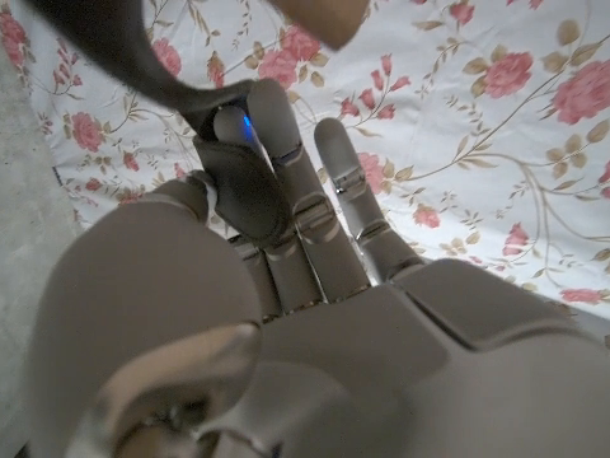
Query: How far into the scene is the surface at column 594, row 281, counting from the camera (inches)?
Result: 19.1 in
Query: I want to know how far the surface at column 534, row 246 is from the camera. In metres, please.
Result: 0.476 m
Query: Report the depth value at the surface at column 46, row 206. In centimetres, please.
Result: 77.0 cm
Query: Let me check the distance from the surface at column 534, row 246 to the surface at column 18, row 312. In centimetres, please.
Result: 123.9 cm
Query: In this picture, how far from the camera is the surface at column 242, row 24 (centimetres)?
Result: 42.0 cm
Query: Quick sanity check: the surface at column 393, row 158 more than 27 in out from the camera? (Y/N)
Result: N
